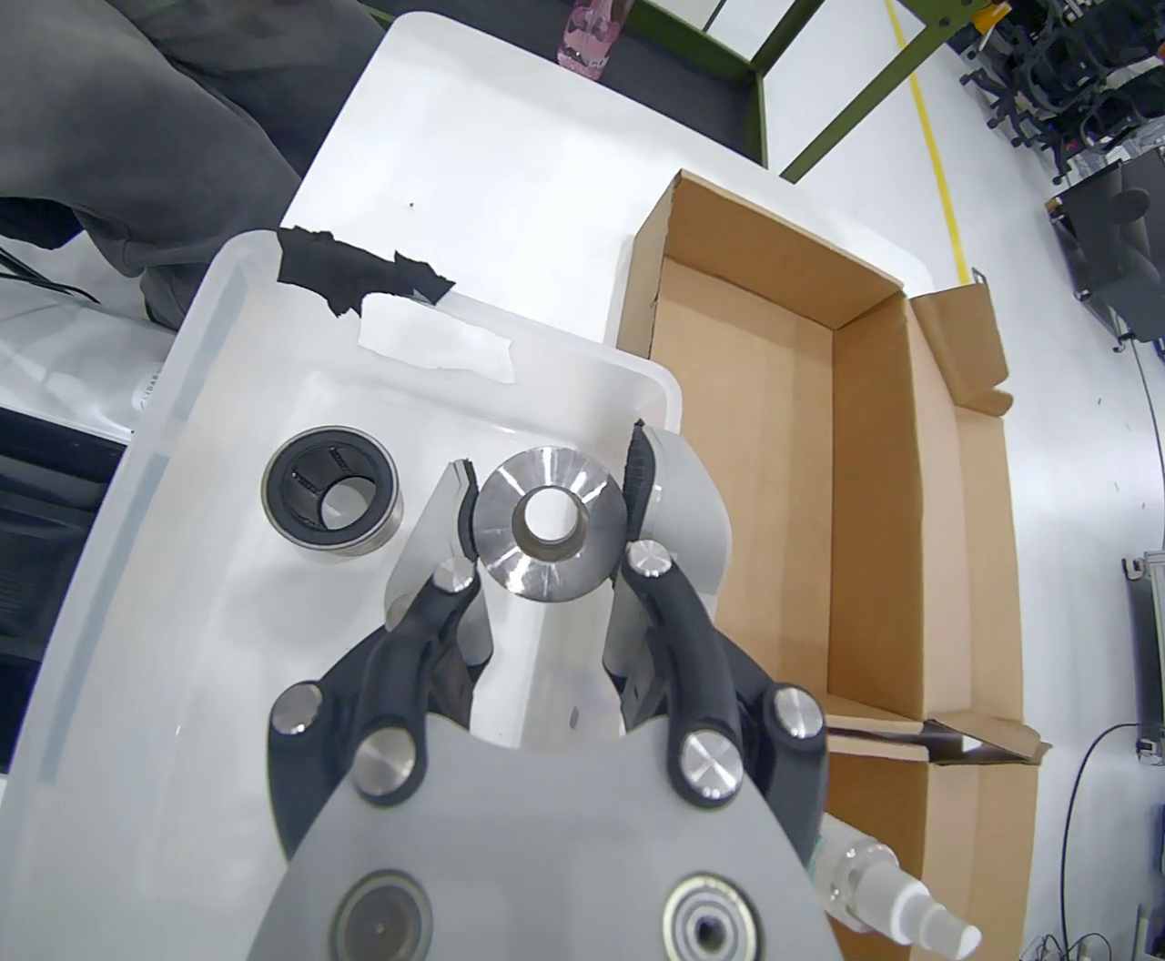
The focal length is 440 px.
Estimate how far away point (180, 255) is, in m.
0.382
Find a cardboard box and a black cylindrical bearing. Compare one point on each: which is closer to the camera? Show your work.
Cardboard box: at (843, 409), depth ≈ 35.8 cm
Black cylindrical bearing: at (353, 491), depth ≈ 24.2 cm
Depths: 24.2 < 35.8
Closer: black cylindrical bearing
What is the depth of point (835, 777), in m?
0.283
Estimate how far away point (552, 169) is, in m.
0.340
